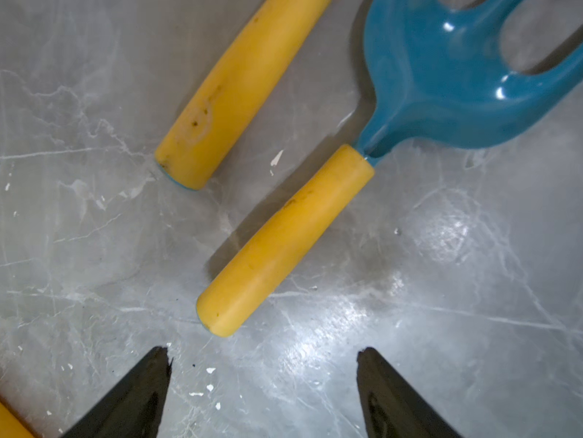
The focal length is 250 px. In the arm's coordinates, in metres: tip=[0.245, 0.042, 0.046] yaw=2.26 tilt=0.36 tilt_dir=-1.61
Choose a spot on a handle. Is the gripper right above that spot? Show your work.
Handle: pixel (276, 248)
Going straight down, the gripper lands at: (280, 300)
Offset right in the picture ≈ 0.002 m
Offset up in the picture ≈ 0.035 m
Picture right, in the arm's axes = (cos(yaw), sin(yaw)) = (cos(2.26), sin(2.26)) = (-0.636, 0.772)
Picture up, in the arm's axes = (-sin(yaw), cos(yaw)) = (-0.772, -0.636)
Move = offset right × picture right + offset up × picture up = 0.002 × (-0.636, 0.772) + 0.035 × (-0.772, -0.636) = (-0.028, -0.021) m
Target = tip + move = (0.245, 0.042) + (-0.028, -0.021) = (0.217, 0.021) m
Length of the move = √((-0.028)² + (-0.021)²) = 0.035 m
Lined up (within 0.02 m)? 0.035 ≥ 0.02, so no
